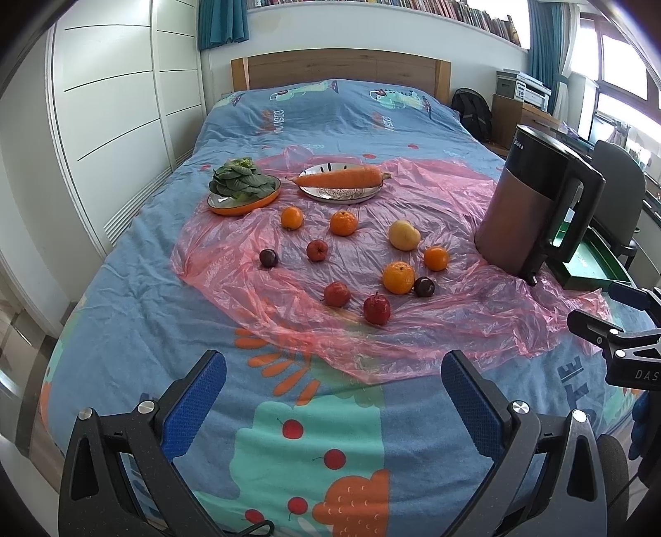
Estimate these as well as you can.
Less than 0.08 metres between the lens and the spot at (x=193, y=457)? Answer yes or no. no
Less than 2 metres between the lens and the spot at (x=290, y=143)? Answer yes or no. yes
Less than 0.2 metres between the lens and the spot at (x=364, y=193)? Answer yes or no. no
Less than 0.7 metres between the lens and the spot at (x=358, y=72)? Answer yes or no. no
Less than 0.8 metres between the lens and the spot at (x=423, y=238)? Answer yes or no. yes
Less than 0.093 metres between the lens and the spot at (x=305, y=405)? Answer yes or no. no
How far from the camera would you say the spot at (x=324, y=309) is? 0.310 metres
